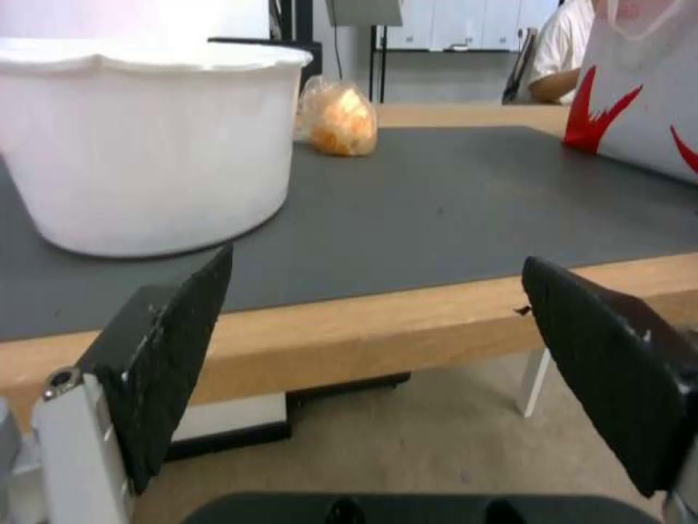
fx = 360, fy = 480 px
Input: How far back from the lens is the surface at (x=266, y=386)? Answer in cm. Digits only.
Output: 20.9
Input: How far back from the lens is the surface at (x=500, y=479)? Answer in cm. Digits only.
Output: 108.2
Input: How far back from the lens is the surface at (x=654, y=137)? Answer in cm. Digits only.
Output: 42.4
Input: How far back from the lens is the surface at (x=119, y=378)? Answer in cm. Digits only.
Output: 7.3
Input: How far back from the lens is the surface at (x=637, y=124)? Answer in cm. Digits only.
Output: 43.8
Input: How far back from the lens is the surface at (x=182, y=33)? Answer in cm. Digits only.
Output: 71.2
